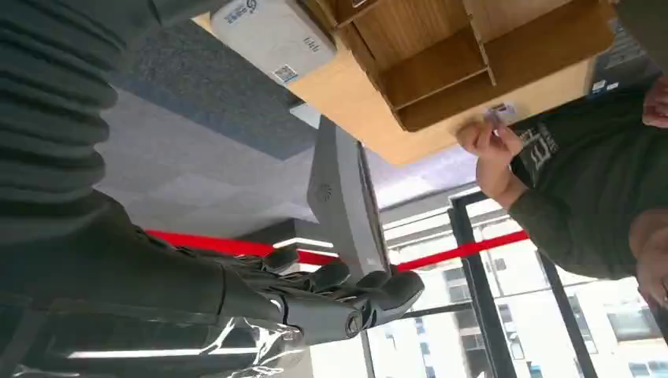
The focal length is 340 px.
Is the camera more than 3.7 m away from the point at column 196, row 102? no
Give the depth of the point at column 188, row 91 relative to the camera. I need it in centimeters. 152.1 cm
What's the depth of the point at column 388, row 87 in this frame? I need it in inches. 14.0 in
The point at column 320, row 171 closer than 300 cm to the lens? yes
